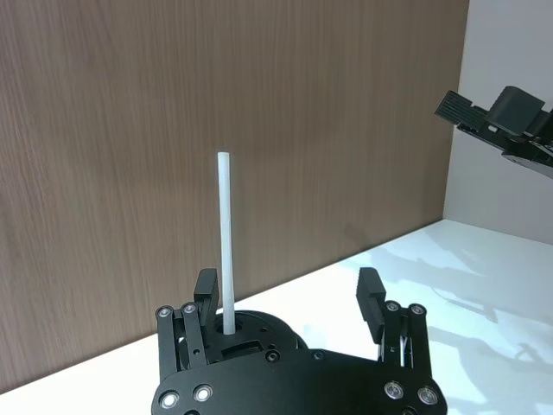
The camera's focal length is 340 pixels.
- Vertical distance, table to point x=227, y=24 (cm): 33
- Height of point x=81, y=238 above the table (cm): 13
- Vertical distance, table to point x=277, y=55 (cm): 31
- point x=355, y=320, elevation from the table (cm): 0
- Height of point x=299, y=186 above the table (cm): 14
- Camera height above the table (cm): 25
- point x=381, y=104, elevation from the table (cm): 25
